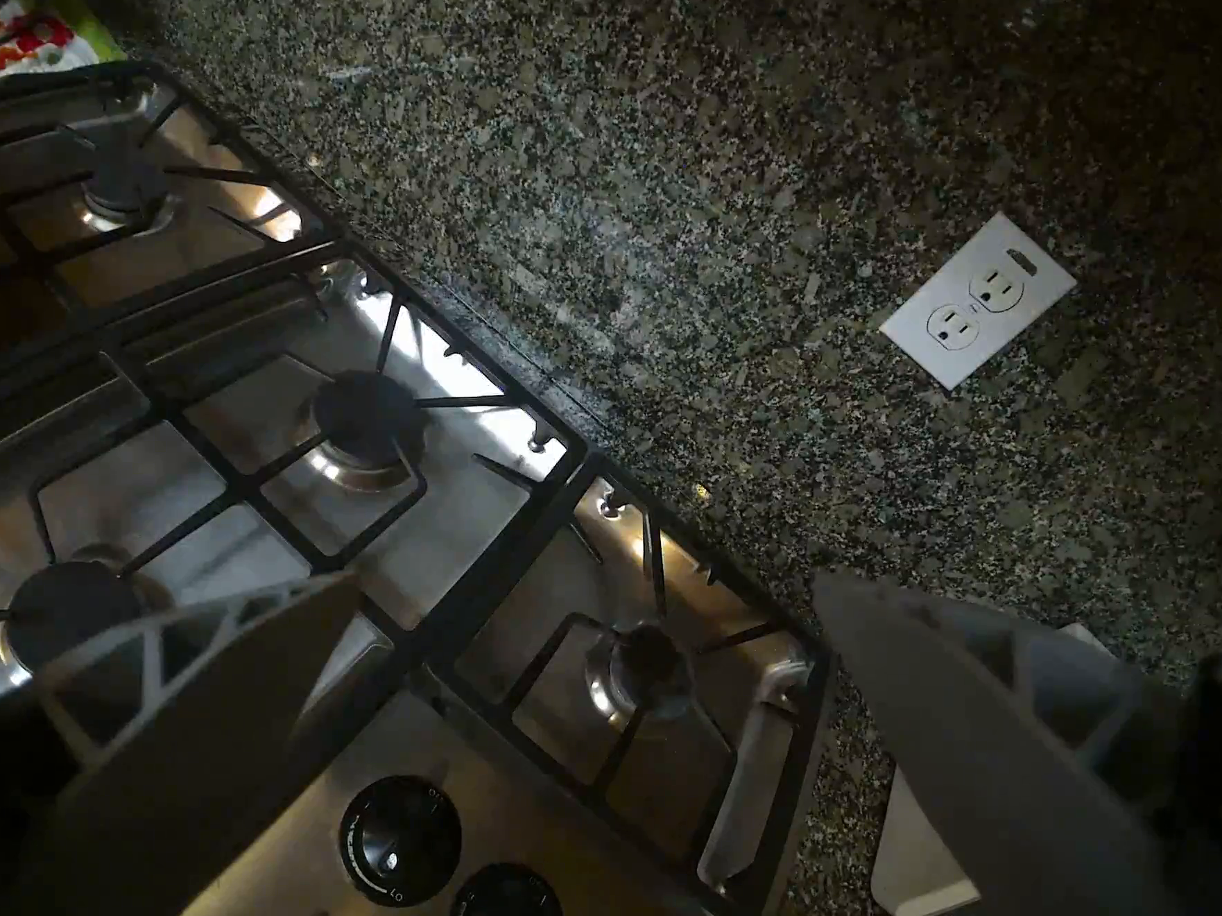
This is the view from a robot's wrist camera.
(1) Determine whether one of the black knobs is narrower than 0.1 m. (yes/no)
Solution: yes
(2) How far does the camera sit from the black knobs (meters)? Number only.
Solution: 0.340
